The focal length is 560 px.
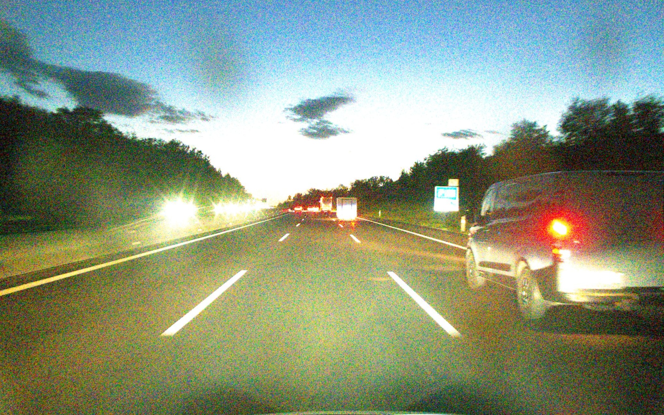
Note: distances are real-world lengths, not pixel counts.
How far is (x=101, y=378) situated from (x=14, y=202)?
186 feet

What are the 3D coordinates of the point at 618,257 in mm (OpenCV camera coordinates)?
(2873, 523, 5718)

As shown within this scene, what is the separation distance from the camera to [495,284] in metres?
9.53

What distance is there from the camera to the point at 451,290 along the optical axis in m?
10.4

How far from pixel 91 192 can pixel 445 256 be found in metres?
69.6

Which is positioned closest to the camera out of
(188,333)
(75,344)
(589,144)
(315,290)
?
(75,344)

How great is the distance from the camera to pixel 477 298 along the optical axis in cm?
956

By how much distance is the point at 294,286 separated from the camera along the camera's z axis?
35.0ft

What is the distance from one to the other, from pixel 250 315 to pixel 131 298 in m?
2.49

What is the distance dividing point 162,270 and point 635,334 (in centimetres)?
998

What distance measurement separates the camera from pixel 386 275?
41.2 ft

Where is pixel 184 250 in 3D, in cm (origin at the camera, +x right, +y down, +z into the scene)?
(-507, 147, 1853)

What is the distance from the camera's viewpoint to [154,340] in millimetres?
6301

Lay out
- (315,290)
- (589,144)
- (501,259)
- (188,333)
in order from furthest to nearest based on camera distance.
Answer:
(589,144)
(315,290)
(501,259)
(188,333)

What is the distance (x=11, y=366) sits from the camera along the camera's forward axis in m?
5.28

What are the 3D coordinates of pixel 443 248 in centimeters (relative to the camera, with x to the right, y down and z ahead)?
(399, 157, 2094)

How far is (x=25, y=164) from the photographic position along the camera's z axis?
56.4 m

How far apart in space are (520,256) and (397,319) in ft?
6.81

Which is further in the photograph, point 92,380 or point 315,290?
point 315,290

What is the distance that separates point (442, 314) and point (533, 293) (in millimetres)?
1289

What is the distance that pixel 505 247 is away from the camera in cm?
911

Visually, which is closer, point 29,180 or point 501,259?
point 501,259

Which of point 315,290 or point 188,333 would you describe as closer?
point 188,333
